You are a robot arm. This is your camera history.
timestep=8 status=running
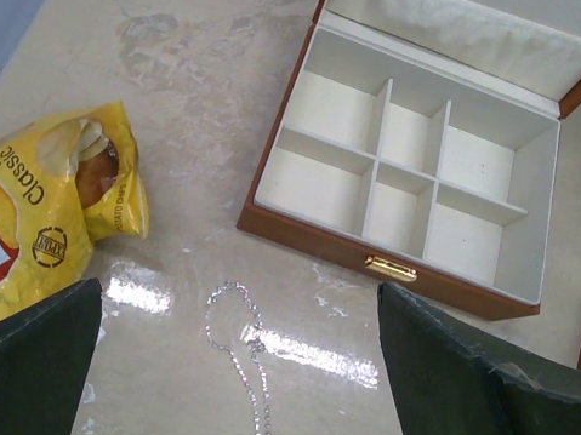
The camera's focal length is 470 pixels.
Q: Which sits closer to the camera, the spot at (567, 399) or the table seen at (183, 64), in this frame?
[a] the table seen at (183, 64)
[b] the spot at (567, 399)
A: [b] the spot at (567, 399)
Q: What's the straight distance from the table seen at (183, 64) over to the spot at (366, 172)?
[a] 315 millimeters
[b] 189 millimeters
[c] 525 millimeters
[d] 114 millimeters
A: [b] 189 millimeters
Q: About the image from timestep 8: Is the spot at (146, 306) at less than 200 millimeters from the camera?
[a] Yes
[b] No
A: [b] No
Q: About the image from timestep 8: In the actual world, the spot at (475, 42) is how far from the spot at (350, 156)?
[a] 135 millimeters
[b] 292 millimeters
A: [a] 135 millimeters
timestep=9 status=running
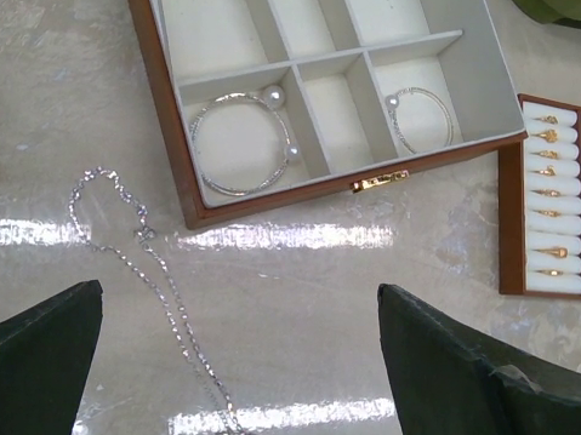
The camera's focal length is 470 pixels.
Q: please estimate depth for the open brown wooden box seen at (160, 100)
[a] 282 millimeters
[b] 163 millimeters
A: [a] 282 millimeters
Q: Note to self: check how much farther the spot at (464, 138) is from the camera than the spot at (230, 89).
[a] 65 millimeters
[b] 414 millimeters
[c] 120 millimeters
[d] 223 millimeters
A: [a] 65 millimeters
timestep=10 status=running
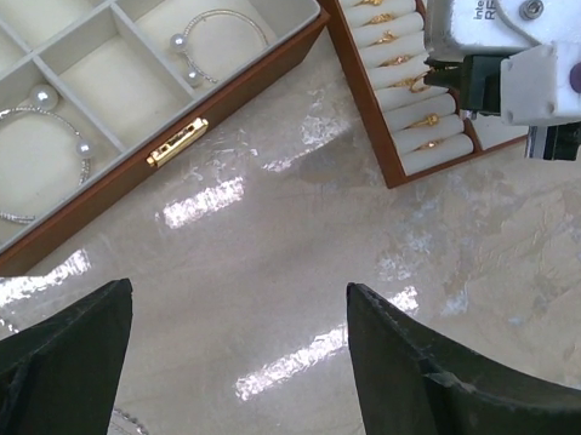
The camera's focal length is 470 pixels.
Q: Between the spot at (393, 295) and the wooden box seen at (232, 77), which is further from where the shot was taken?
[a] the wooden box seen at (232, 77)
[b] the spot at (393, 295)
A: [b] the spot at (393, 295)
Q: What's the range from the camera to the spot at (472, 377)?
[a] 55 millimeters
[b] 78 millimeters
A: [b] 78 millimeters
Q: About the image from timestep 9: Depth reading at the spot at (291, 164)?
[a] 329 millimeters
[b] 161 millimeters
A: [a] 329 millimeters
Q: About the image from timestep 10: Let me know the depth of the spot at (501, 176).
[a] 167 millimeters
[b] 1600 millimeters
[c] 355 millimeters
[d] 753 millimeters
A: [c] 355 millimeters
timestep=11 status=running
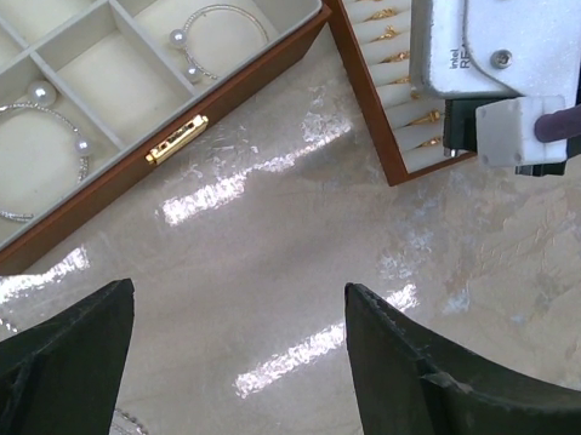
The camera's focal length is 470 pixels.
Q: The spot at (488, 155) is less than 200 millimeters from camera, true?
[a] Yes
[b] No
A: [a] Yes
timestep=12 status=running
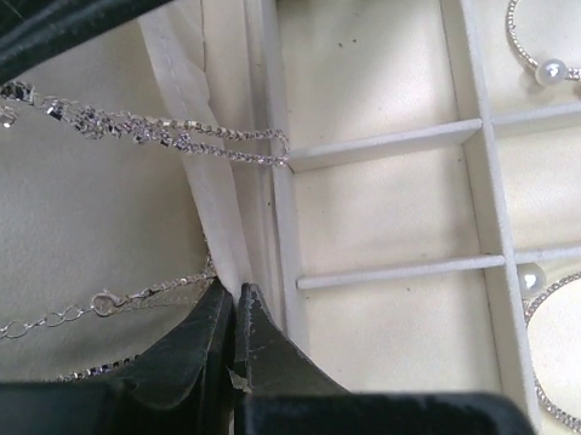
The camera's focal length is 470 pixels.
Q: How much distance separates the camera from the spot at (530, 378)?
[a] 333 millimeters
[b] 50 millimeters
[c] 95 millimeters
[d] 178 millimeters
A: [d] 178 millimeters
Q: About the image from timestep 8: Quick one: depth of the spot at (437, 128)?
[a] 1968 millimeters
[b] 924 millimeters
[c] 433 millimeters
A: [c] 433 millimeters
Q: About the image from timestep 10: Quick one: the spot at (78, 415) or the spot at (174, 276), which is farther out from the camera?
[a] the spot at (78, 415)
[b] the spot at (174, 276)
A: [b] the spot at (174, 276)
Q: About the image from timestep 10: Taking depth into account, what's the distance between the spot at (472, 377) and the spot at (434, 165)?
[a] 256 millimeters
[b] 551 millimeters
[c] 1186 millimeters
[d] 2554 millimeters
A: [a] 256 millimeters
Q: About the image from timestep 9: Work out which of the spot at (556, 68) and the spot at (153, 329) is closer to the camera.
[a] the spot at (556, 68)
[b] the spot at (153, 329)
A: [b] the spot at (153, 329)
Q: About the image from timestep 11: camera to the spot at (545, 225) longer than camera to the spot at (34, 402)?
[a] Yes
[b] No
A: [a] Yes
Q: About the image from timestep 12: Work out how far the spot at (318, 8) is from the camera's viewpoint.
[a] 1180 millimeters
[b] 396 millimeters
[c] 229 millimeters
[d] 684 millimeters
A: [c] 229 millimeters
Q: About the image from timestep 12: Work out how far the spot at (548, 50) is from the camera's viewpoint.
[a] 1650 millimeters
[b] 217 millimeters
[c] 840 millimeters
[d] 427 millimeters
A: [b] 217 millimeters
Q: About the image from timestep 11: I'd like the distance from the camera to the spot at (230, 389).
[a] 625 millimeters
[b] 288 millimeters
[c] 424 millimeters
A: [b] 288 millimeters
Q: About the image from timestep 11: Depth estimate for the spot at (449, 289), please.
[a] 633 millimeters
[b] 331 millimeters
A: [b] 331 millimeters
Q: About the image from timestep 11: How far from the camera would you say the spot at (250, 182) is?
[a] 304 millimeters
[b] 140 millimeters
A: [a] 304 millimeters
